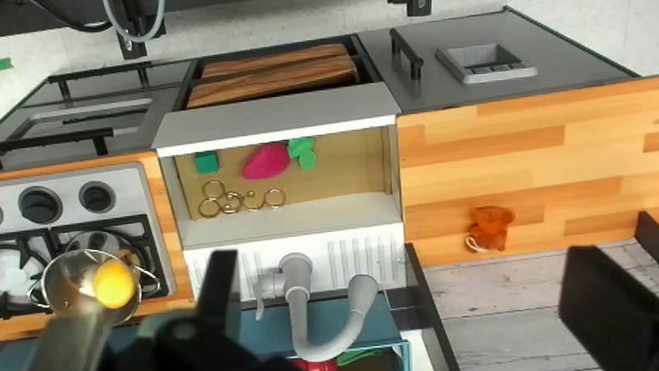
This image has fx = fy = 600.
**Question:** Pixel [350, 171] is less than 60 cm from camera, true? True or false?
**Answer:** false

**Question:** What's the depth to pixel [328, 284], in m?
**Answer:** 0.933 m

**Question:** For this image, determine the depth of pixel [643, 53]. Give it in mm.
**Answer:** 1381 mm

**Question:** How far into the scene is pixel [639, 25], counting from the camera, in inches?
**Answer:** 53.2 in

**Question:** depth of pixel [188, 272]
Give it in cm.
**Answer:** 90.8 cm

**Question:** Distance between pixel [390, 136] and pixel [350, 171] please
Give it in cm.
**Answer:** 9.9 cm

